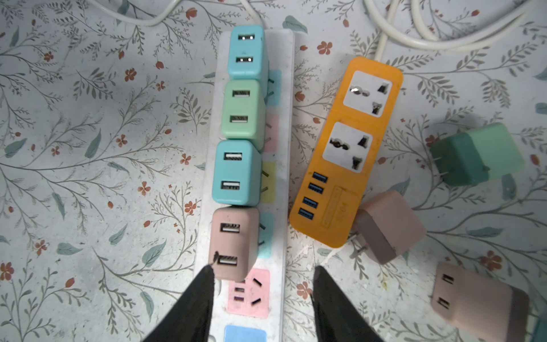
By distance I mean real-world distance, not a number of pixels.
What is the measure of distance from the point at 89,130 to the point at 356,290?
336mm

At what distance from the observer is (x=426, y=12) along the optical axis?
211 mm

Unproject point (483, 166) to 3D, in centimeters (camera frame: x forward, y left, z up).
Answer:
(15.7, -18.0, 0.1)

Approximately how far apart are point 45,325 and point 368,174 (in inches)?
13.81

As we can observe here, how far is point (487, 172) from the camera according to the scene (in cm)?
15.6

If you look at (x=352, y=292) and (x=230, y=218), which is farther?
(x=352, y=292)

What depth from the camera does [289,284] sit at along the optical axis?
0.599ft

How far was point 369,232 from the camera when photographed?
157mm

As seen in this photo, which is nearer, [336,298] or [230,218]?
[336,298]

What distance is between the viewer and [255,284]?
0.516ft

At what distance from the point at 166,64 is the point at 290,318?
294mm

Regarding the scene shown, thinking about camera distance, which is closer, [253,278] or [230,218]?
[230,218]

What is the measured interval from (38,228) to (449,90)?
1.535ft

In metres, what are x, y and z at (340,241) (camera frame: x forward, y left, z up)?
(0.156, -0.061, -0.055)

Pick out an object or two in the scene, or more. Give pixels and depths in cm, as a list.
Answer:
- white power strip [283, 166]: 17.1 cm
- bare pink socket [248, 293]: 15.7 cm
- orange power strip [346, 148]: 17.2 cm

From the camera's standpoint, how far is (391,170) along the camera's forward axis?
0.619 ft

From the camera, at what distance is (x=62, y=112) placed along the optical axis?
241 mm

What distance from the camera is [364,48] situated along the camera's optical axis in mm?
212
